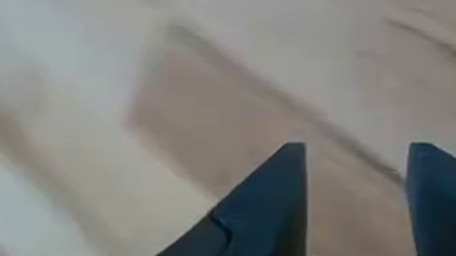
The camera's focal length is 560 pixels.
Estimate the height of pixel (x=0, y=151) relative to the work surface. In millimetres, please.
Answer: Measured up from the work surface, pixel (x=0, y=151) is at 0 millimetres.
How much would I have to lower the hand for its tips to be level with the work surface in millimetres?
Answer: To bring its tips level with the work surface, the hand must descend 21 millimetres.
